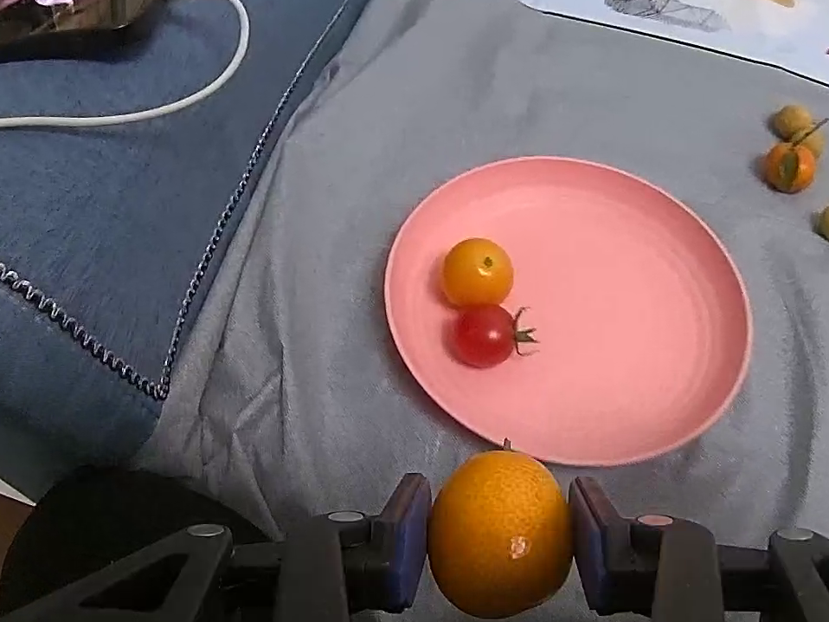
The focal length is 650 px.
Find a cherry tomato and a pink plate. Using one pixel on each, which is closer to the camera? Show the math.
Cherry tomato: pixel (484, 336), depth ≈ 31.7 cm
Pink plate: pixel (607, 310), depth ≈ 35.7 cm
Depths: 31.7 < 35.7
Closer to the camera: cherry tomato
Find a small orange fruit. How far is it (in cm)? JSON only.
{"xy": [478, 271], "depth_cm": 32.3}
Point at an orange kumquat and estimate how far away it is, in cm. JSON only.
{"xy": [501, 535], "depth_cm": 12.3}
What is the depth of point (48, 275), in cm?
19.4
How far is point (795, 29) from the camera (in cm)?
56.3
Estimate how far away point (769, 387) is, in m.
0.343
